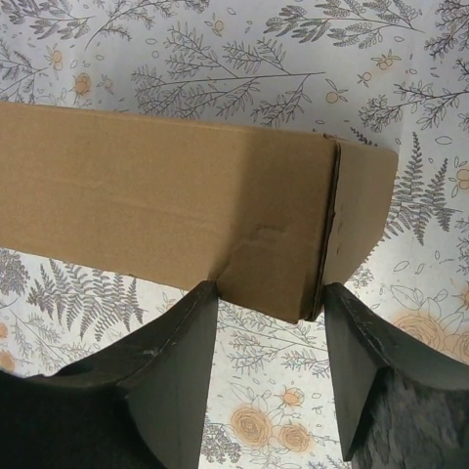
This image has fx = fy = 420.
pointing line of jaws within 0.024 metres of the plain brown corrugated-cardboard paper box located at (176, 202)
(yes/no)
no
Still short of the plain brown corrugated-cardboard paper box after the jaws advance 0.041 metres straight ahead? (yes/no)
no
